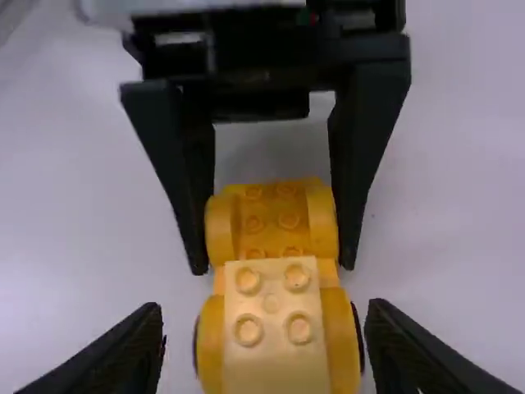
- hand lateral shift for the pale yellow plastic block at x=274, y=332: right by 0.003m
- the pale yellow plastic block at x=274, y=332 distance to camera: 0.106m
